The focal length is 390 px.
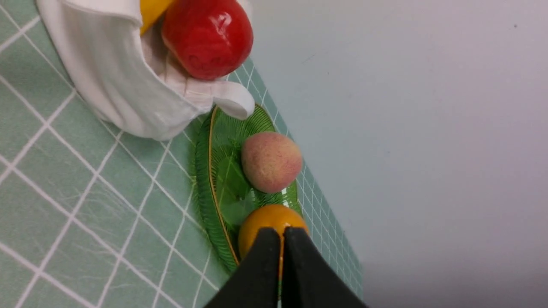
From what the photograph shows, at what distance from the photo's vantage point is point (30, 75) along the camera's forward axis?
246 millimetres

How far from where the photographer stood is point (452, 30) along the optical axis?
57.6 centimetres

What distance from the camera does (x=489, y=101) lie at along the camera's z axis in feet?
2.119

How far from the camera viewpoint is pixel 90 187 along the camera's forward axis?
10.56 inches

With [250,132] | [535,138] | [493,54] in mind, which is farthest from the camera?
[535,138]

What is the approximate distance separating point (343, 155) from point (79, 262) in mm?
581

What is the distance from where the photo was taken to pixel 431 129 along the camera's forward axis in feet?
2.288

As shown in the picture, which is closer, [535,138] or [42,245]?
[42,245]

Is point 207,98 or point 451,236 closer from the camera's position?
point 207,98

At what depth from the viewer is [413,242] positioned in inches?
35.95

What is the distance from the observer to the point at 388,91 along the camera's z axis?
0.655m

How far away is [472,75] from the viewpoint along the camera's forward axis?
619mm

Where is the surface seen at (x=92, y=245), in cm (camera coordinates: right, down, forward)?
(-12.1, 5.8, 25.7)

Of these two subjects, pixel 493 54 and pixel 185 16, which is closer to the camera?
pixel 185 16

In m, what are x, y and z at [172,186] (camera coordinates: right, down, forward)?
(-0.095, 0.026, 0.356)

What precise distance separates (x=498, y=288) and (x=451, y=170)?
1.532ft

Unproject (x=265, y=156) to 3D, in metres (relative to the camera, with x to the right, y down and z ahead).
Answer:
(-0.013, -0.003, 0.469)

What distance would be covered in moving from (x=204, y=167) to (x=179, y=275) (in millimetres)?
98

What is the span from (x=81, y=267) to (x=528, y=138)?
726 millimetres

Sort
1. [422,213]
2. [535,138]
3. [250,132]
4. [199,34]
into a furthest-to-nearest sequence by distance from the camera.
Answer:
[422,213]
[535,138]
[250,132]
[199,34]

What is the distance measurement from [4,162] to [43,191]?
0.027 metres

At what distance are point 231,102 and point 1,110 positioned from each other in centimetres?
18.1

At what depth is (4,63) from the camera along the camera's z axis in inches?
9.07
